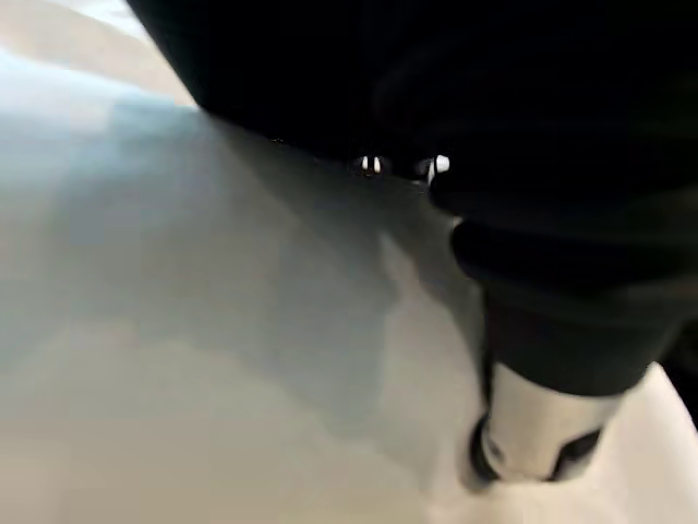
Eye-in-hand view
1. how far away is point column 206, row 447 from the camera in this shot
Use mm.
68 mm
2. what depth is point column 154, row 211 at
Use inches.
3.5 in
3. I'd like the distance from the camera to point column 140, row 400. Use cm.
6.7 cm
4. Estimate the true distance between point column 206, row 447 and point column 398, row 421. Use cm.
4.5 cm
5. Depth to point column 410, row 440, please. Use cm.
8.6 cm
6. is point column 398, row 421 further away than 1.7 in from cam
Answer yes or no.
yes
